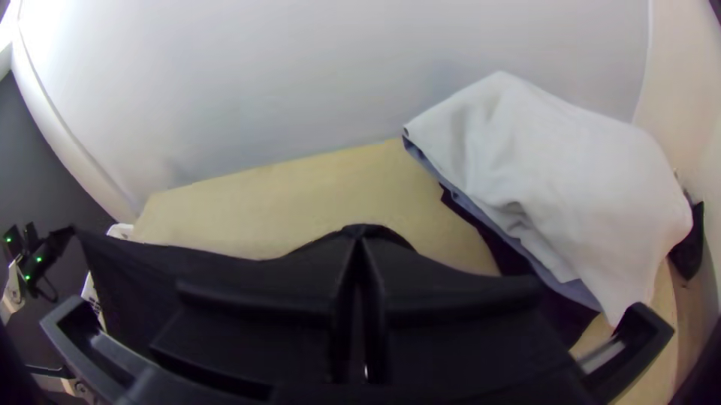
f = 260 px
Q1. How far into the scene is the stacked clothes at (555,172), counting from the camera in inches?
A1. Around 6.7 inches.

Q2. Estimate the camera's range to the spot at pixel (248,69). Measure in inches.
A2. Looks like 17.1 inches.

Q3. Please tell me the depth of the spot at pixel (420,177) as seen from the camera. Measure in inches.
A3. About 13.8 inches from the camera.

Q4. What's the depth to the spot at pixel (430,200) in inches?
A4. Looks like 12.5 inches.

